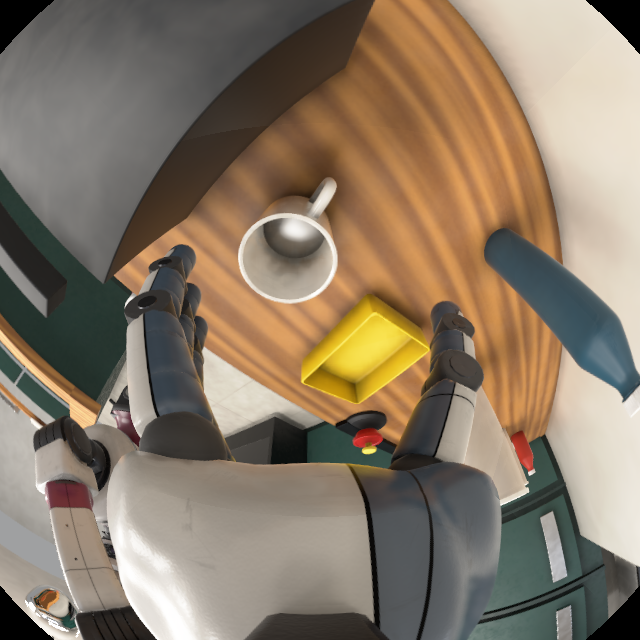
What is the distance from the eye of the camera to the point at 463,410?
70mm

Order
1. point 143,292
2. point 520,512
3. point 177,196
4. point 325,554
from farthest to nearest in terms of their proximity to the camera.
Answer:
point 520,512, point 177,196, point 143,292, point 325,554

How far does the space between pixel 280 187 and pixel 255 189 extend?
0.03 metres

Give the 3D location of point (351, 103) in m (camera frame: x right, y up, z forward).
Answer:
(0.035, 0.237, 0.201)

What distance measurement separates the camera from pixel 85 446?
0.26 meters

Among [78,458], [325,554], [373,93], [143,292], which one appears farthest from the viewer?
[78,458]

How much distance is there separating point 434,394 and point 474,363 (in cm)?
2.7

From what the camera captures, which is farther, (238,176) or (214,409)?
(214,409)

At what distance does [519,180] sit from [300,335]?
424mm

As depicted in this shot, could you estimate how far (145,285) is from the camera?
0.08 m

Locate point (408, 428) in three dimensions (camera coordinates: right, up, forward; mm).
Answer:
(29, -35, 73)

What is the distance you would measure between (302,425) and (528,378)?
2.25m

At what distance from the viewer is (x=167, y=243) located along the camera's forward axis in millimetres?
298

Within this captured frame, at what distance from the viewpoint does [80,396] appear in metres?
0.75

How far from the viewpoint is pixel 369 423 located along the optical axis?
576 mm

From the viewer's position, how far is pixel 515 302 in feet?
1.22

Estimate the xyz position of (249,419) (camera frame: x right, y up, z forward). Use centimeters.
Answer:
(-72.4, -102.2, 236.7)

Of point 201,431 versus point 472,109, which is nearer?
point 201,431

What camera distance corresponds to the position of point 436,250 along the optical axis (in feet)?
1.03

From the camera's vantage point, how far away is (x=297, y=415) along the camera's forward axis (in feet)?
7.56

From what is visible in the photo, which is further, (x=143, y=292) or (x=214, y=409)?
(x=214, y=409)

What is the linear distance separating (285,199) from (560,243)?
47.5 cm

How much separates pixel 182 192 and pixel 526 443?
53.58 inches
